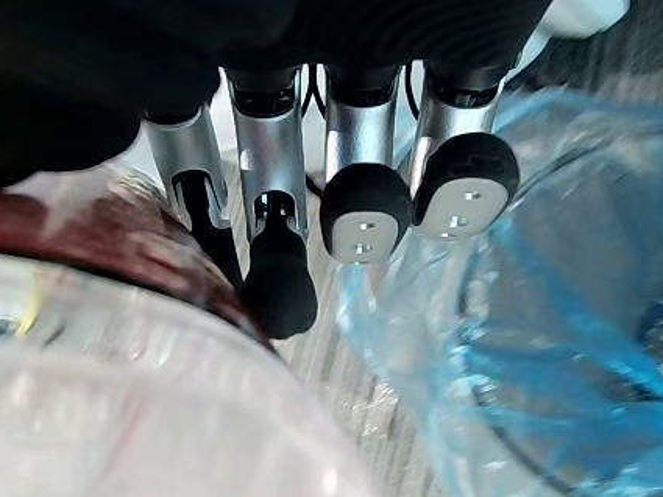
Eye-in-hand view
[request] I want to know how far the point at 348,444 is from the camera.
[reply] 7.6 centimeters.
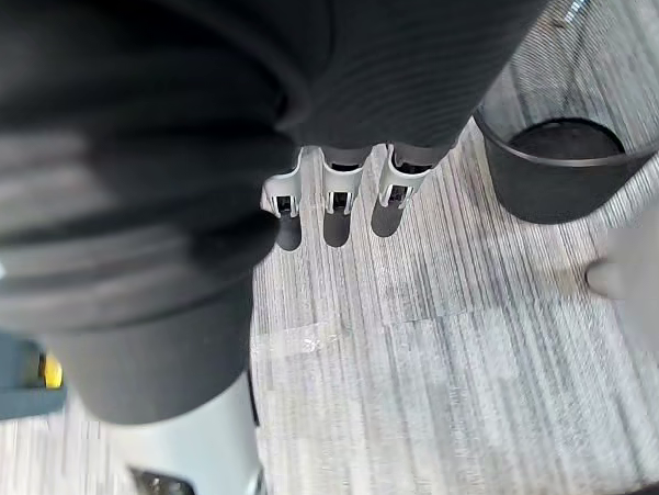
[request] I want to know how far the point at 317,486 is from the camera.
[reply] 60.9 centimeters.
